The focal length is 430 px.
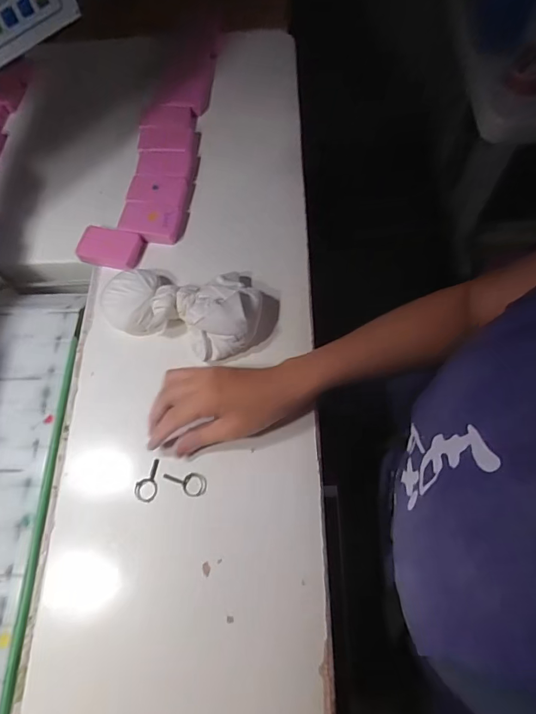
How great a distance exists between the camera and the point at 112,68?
631 mm

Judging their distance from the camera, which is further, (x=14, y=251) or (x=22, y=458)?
(x=14, y=251)

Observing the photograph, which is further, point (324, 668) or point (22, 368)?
point (22, 368)

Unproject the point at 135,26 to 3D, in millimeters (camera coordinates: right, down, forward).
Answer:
(-257, -642, 831)

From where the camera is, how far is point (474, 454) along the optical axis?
294 millimetres

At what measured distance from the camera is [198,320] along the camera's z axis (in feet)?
1.415

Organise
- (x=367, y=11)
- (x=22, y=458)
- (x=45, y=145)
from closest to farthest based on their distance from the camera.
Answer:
(x=22, y=458) < (x=45, y=145) < (x=367, y=11)

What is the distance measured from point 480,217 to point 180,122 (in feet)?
2.939

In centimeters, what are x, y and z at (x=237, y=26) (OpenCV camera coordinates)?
(-6.3, -67.2, 87.0)

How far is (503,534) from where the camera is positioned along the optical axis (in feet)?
0.814

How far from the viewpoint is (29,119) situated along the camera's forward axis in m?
0.604

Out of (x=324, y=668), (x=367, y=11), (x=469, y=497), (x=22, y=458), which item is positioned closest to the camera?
(x=469, y=497)

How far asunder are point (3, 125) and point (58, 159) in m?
0.114

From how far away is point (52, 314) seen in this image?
1.596 feet

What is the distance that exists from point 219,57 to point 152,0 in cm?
30.2

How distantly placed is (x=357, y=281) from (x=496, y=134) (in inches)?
26.60

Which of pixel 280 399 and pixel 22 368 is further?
pixel 22 368

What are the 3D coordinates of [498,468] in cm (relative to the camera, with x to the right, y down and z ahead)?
(14.8, 7.2, 27.6)

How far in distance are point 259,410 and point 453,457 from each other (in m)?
0.168

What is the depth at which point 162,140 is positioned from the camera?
0.568m

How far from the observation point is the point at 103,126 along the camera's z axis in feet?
2.000

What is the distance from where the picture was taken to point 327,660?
1.156 feet

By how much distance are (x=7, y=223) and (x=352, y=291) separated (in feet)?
3.003
